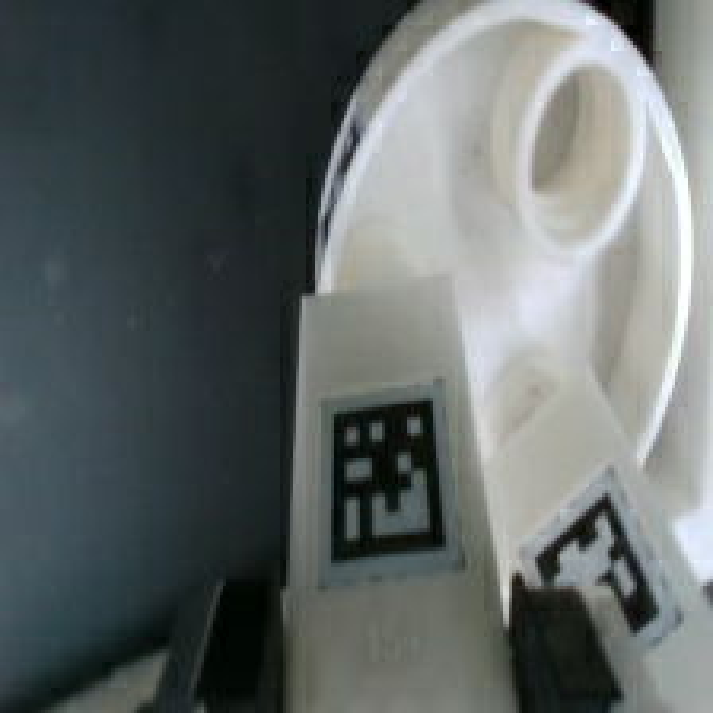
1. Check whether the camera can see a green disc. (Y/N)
N
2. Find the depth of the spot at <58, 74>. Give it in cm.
13.5cm
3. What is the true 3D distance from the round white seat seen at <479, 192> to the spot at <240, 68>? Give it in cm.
7.0cm
